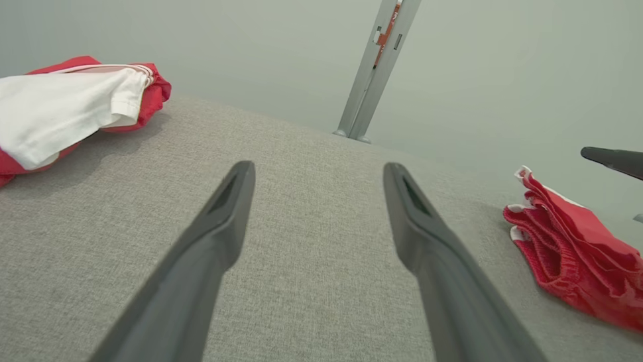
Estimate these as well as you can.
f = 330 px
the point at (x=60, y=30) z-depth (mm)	659
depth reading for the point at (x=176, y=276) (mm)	65
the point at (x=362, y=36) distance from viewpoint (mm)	692
